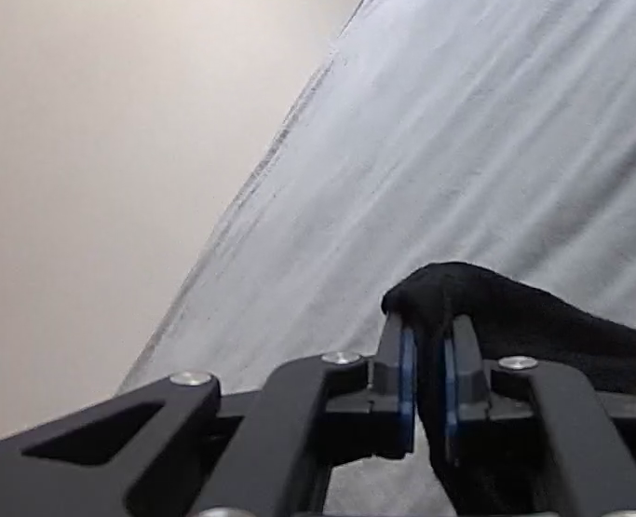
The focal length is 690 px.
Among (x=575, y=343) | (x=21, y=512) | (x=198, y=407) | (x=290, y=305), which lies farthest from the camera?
(x=290, y=305)

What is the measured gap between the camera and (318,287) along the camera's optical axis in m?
0.587

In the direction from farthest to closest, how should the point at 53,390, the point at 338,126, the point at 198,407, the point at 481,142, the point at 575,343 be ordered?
the point at 53,390 > the point at 338,126 > the point at 481,142 > the point at 575,343 > the point at 198,407

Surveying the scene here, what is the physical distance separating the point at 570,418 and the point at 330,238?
1.817 feet

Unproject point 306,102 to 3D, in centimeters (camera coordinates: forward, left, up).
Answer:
(117.2, 2.2, 26.5)

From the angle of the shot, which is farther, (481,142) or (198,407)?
(481,142)

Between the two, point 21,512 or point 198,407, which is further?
point 198,407

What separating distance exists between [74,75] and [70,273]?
1.630 ft

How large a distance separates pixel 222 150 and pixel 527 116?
1441 mm

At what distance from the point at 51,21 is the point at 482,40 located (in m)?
1.433

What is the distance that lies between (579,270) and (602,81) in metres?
0.133

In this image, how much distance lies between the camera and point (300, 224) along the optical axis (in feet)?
2.465

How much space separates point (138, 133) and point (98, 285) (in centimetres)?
39.5

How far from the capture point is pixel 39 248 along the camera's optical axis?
1.588 meters

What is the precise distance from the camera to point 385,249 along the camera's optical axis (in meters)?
0.500

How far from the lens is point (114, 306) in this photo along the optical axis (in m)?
1.646

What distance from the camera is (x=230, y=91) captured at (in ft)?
5.951

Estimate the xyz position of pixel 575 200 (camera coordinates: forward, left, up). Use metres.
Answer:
(0.321, -0.125, 0.027)

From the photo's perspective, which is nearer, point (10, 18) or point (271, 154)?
point (271, 154)

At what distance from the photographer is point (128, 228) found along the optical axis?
1.677m

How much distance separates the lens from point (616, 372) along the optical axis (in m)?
0.148

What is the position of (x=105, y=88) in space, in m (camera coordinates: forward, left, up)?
(1.691, 0.556, 0.419)

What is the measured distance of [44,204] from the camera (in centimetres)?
160.3
